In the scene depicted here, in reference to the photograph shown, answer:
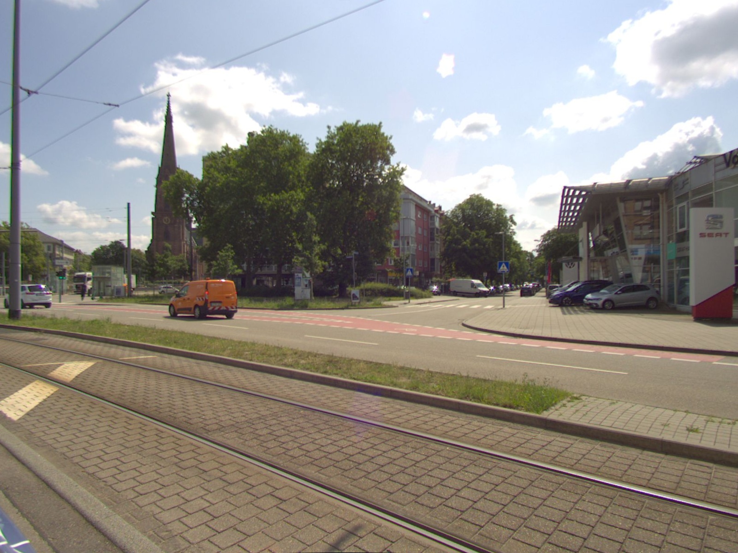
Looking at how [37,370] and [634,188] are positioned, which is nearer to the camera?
[37,370]

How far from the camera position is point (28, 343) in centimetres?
1198

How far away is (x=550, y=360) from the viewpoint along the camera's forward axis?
32.9ft

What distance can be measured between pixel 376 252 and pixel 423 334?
33.6 meters

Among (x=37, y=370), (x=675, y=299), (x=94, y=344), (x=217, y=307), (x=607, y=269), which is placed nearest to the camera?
(x=37, y=370)

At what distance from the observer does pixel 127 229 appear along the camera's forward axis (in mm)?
48701

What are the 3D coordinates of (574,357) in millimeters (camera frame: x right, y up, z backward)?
(4621, -1768, -10613)

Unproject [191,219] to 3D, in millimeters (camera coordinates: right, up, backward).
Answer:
(-22726, 7157, -57671)

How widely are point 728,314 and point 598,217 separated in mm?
20553

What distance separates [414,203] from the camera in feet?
257

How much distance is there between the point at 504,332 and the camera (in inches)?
630

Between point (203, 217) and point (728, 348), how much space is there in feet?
178

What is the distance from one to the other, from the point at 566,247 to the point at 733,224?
54.2m

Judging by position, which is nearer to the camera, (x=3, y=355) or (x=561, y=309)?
(x=3, y=355)

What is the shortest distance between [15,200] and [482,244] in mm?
66898

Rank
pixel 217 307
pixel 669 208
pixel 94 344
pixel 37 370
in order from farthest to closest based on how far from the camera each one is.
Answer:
pixel 669 208
pixel 217 307
pixel 94 344
pixel 37 370

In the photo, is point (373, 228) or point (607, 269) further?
point (373, 228)

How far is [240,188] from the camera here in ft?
162

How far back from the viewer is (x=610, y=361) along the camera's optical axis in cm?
1004

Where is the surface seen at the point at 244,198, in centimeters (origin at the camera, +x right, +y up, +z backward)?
(-1352, 818, -4903)

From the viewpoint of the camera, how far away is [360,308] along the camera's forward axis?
107 feet

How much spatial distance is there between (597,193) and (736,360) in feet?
68.6

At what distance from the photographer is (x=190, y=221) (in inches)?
2282
